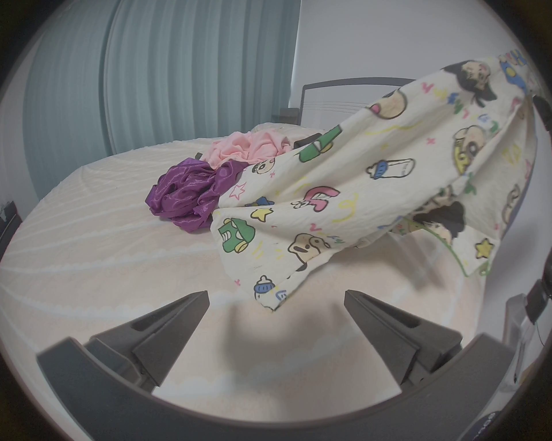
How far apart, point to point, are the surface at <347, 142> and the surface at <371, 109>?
Estimated: 36 mm.
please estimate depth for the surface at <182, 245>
Its depth is about 187 mm.
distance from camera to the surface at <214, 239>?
Looks like 205 mm.
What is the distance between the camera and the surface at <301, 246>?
Somewhere near 151 mm.
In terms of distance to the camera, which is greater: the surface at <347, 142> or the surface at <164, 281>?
The surface at <164, 281> is deeper.
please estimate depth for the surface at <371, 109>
Around 91 mm.
